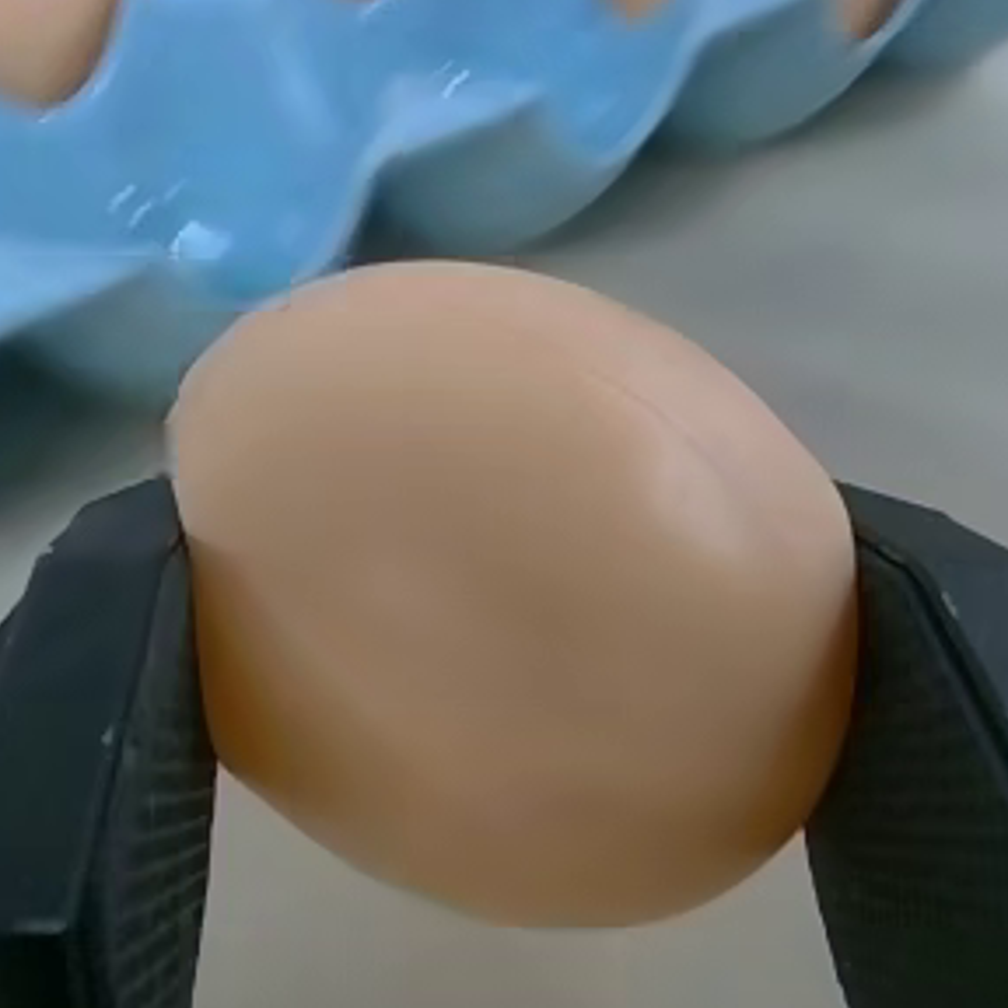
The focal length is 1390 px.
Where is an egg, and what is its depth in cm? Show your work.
Position in the image: (509, 586)
Endpoints: (197, 595), (855, 595)
Size in pixels = 855 - 197 = 658 px
Physical size ≈ 3.9 cm
Depth = focal length × physical size / size in pixels = 1390 × 3.9 / 658 = 8.2 cm
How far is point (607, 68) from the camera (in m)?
0.186
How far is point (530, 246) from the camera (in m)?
0.198
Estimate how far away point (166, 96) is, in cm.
17.1
